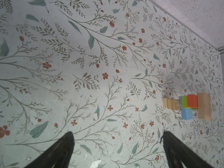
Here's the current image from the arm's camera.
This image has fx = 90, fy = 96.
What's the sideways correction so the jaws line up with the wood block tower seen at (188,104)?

right 0.176 metres

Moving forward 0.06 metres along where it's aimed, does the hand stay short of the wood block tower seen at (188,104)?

yes

